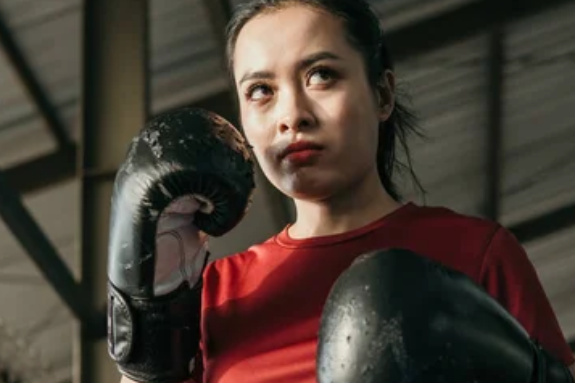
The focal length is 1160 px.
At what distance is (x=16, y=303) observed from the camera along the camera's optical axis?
6977mm

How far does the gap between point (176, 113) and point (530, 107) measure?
6281 mm

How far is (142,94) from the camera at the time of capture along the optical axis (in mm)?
3708

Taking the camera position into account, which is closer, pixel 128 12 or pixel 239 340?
pixel 239 340

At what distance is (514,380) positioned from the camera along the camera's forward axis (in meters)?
1.11

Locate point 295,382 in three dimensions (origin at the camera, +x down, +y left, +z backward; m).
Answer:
(0.20, -0.01, -1.22)

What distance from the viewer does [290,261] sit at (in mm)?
1328

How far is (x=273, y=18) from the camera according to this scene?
1.34m

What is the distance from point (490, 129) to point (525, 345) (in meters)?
6.38

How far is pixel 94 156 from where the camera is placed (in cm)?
363

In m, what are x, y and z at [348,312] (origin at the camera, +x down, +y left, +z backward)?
(0.11, -0.06, -1.09)

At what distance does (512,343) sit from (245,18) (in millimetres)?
528

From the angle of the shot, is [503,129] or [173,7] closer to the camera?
[173,7]

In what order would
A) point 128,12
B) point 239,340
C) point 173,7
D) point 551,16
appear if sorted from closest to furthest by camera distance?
point 239,340
point 128,12
point 173,7
point 551,16

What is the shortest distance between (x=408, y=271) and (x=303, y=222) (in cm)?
31

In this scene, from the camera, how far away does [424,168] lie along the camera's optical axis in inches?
293

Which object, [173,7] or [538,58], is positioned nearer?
[173,7]

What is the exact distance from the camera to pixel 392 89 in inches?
56.3

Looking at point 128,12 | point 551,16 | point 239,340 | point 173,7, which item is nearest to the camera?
point 239,340

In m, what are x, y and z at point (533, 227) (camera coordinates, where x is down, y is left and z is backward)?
(0.27, -1.80, -8.60)

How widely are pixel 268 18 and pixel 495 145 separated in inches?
251

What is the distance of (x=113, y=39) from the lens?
381cm

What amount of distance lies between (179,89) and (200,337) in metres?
4.79
